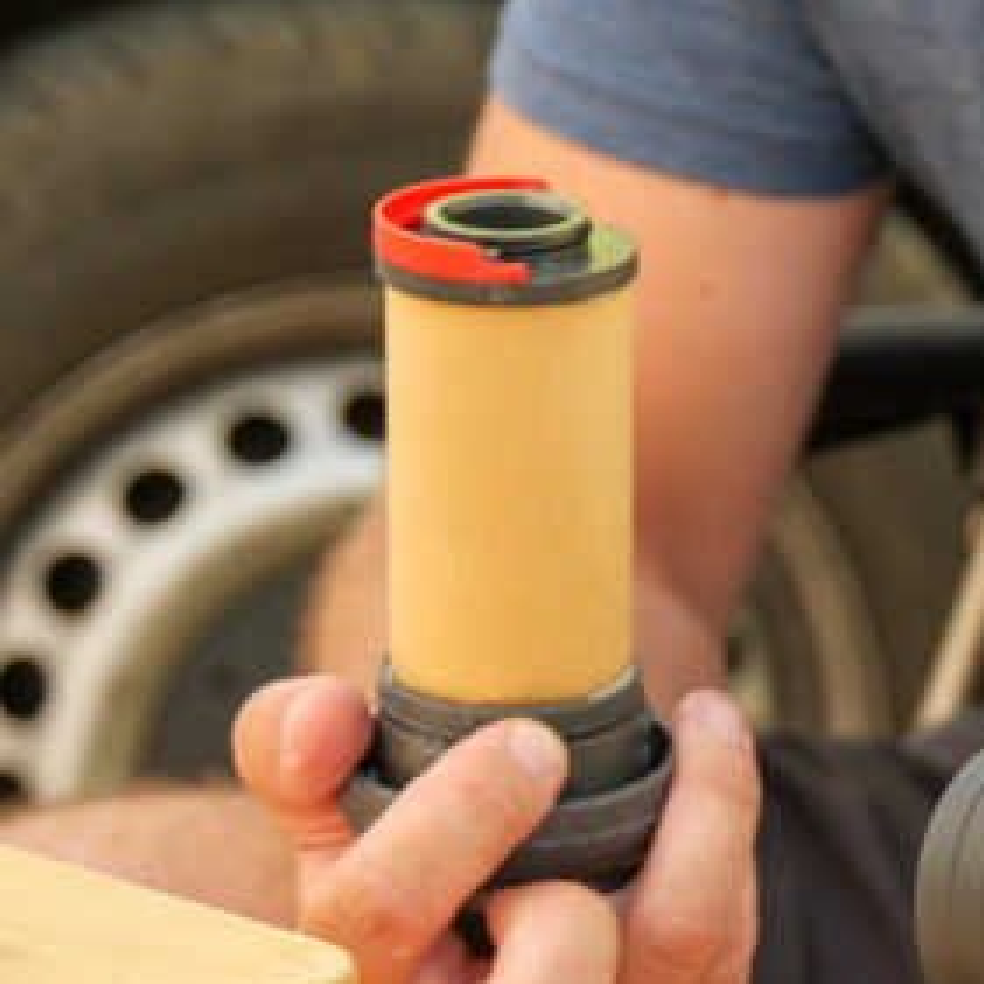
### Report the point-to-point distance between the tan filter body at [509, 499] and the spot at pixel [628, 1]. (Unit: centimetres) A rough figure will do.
44 cm.

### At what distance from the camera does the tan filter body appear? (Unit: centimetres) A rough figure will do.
94 cm.

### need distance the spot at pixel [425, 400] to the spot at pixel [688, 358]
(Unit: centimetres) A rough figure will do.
43 cm.

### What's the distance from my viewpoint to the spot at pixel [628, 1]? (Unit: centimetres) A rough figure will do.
134 cm.

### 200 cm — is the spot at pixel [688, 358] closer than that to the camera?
Yes.

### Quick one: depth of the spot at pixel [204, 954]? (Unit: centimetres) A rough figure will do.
83 cm.

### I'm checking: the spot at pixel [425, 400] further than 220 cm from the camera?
No.

